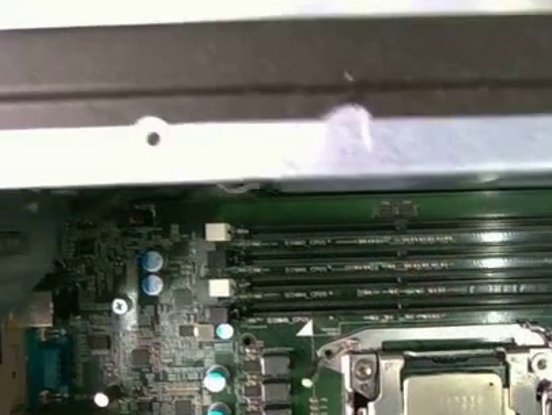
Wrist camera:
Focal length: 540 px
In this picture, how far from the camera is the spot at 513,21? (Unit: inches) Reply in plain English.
From where the picture was taken, the spot at 513,21 is about 2.5 inches away.

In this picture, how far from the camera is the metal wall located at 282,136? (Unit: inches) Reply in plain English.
From where the picture was taken, the metal wall located at 282,136 is about 2.5 inches away.

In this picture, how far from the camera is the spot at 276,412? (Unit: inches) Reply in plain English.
From where the picture was taken, the spot at 276,412 is about 8.0 inches away.

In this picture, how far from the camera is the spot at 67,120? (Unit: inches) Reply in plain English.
From where the picture was taken, the spot at 67,120 is about 2.5 inches away.

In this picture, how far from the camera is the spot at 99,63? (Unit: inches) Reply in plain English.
From where the picture was taken, the spot at 99,63 is about 2.5 inches away.

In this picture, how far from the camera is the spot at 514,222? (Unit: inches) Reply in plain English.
From where the picture was taken, the spot at 514,222 is about 8.2 inches away.

